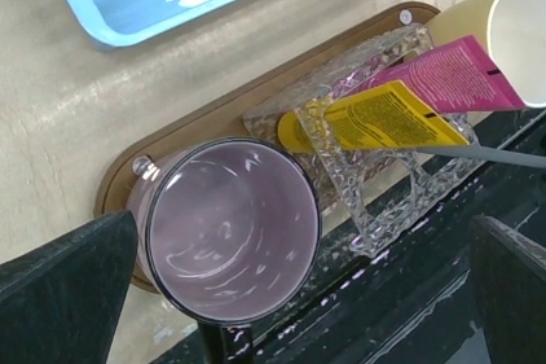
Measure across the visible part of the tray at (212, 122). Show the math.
Physical size ≈ 26.8 cm
Edges: (96, 196), (418, 3)
Apparent size = √((418 − 96)² + (196 − 3)²) = 375 px
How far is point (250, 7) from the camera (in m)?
0.396
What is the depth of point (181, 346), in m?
0.368
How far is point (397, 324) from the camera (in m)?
0.441
